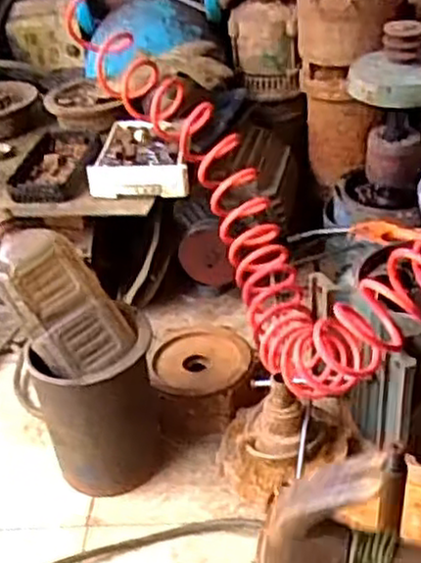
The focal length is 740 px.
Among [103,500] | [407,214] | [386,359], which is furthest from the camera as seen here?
[407,214]

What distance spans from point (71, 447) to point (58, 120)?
57.7cm

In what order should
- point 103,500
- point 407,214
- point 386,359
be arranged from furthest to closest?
point 407,214 > point 103,500 > point 386,359

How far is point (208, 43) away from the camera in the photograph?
48.59 inches

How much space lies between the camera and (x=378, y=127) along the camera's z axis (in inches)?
45.35

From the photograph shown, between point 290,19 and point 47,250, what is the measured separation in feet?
2.18

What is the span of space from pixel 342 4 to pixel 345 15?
20 millimetres

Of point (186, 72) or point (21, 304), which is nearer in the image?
point (21, 304)

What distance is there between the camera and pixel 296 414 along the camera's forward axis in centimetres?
80.6

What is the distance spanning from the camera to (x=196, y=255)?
108.4 cm

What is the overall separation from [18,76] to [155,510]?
836 mm

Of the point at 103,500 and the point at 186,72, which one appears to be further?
the point at 186,72

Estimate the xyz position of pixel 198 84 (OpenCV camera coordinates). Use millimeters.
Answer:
(-17, -290, 1124)

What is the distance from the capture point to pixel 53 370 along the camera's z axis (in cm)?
78.3

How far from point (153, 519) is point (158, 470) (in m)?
0.07

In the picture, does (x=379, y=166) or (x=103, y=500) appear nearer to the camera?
(x=103, y=500)

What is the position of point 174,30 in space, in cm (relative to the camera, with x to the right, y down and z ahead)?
(-5.7, -40.6, 124.4)

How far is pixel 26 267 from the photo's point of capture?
78.1cm

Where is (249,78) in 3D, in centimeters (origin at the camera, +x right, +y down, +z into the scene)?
(6.7, -34.6, 130.0)

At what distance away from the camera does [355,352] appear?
78.2 centimetres

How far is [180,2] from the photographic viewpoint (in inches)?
52.22

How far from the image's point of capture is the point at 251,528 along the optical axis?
78.4cm

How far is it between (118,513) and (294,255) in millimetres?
438
